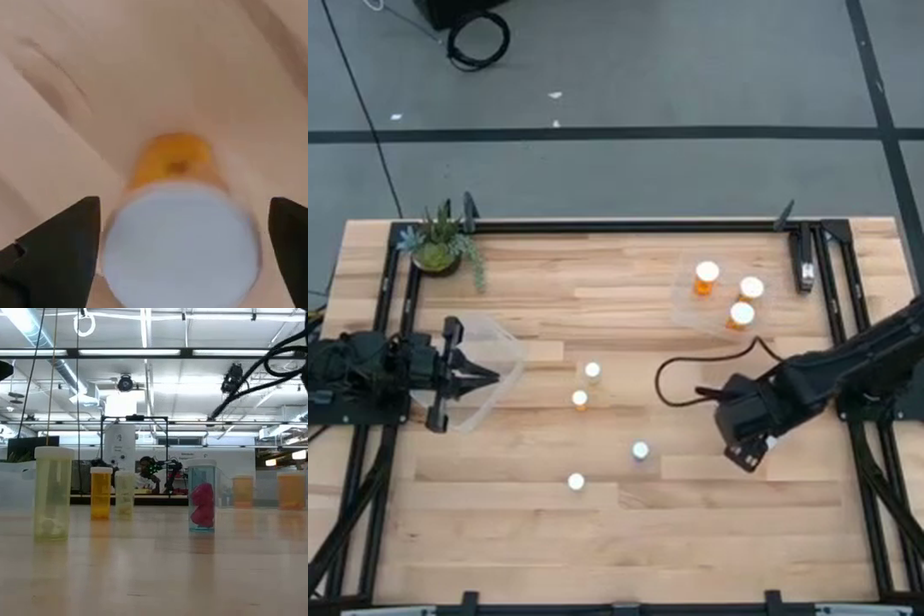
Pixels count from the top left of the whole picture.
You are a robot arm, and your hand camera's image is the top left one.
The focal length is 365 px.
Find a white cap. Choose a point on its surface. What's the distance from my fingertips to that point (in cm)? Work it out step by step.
Where the fingertips would meet: pixel (190, 210), depth: about 10.9 cm
White cap: pixel (180, 253), depth: about 9.7 cm
Ahead = object depth - fingertip depth = 9.7 - 10.9 = -1.2 cm
Right of the fingertips: about -0.4 cm
Down from the fingertips: about 1.0 cm
Total distance = sqrt(ahead^2 + right^2 + down^2) = sqrt((-1.2)^2 + (-0.4)^2 + 1.0^2) = 1.6 cm
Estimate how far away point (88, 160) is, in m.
0.17
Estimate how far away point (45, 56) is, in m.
0.15
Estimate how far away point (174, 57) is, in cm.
14.7
